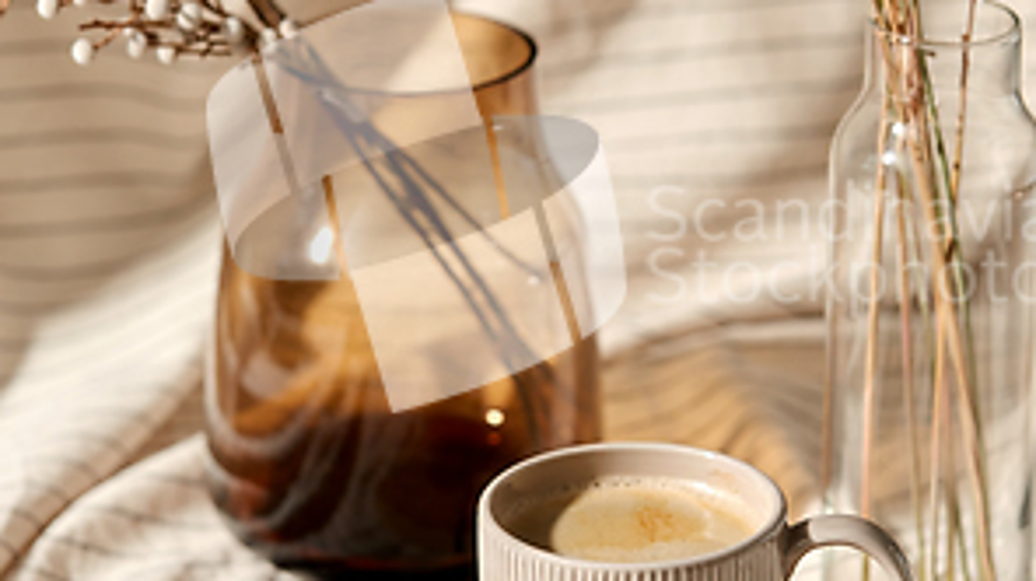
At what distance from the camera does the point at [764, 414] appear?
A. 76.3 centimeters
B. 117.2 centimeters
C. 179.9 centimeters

B

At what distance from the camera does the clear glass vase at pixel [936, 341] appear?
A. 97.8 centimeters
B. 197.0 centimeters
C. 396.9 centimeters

A

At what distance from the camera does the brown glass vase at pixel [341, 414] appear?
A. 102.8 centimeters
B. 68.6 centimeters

A

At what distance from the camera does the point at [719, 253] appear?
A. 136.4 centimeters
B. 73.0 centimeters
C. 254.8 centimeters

A

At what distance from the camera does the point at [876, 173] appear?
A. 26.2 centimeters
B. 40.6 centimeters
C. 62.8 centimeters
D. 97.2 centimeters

D

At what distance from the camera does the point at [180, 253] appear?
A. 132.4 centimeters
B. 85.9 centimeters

A

